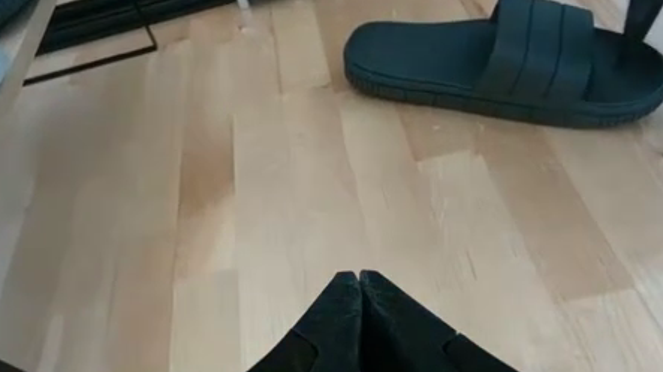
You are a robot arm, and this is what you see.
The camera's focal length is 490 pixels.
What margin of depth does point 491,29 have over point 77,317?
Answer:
2.8 inches.
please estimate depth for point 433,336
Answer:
2.8 inches.
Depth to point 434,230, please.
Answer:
12.9 inches.
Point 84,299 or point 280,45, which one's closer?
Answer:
Point 84,299.
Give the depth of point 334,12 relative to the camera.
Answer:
20.4 inches.
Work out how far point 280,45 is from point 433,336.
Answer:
18.2 inches.
